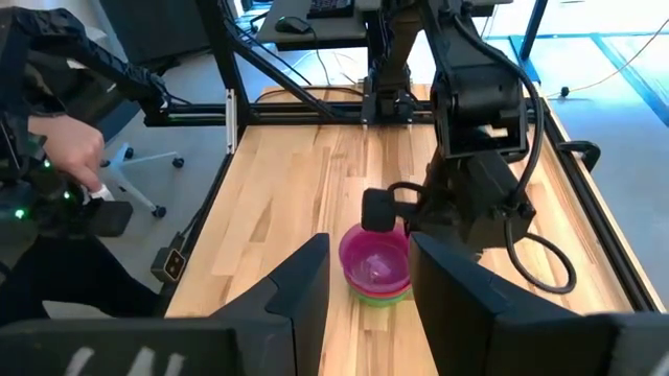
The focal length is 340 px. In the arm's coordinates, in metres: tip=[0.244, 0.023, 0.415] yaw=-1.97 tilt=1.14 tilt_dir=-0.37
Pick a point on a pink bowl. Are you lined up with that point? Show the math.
Pink bowl: pixel (372, 251)
Where the gripper would land if lowered straight down: below the picture
Gap right in the picture ≈ 0.014 m
Gap up in the picture ≈ 0.250 m
Picture right, in the arm's axes = (cos(yaw), sin(yaw)) = (cos(-1.97), sin(-1.97)) = (-0.389, -0.921)
Picture up, in the arm's axes = (-sin(yaw), cos(yaw)) = (0.921, -0.389)
Move = gap right * picture right + gap up * picture up = 0.014 * (-0.389, -0.921) + 0.250 * (0.921, -0.389) = (0.225, -0.110) m
Goal = tip + move = (0.244, 0.023) + (0.225, -0.110) = (0.469, -0.087) m
Length of the move = sqrt(0.225^2 + (-0.110)^2) = 0.250 m
Lined up (within 0.02 m)? 0.250 >= 0.02, so no
